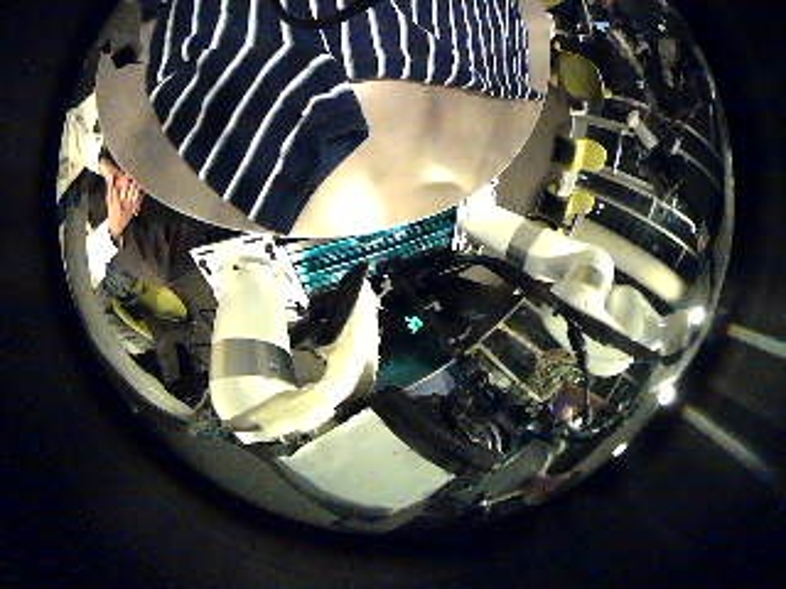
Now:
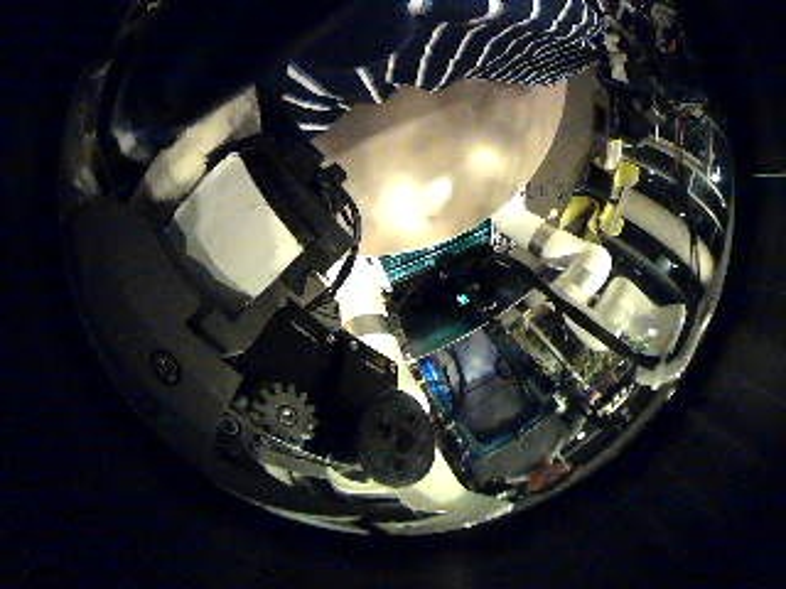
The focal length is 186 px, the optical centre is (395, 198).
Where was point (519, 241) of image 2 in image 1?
[493, 244]
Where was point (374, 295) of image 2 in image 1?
[268, 309]
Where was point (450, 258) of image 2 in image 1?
[397, 265]
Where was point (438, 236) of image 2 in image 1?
[381, 217]
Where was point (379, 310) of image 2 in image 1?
[269, 335]
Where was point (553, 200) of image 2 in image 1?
hidden
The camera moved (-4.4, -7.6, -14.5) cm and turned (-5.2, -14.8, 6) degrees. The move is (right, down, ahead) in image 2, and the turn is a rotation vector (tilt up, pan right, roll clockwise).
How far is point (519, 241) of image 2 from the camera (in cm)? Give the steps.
Match in image 1: (493, 244)
Lens distortion: too large to triangulate
Estimated depth ≈ 42.0 cm
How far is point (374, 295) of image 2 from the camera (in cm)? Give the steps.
Match in image 1: (268, 309)
Lens distortion: too large to triangulate
Estimated depth ≈ 36.1 cm
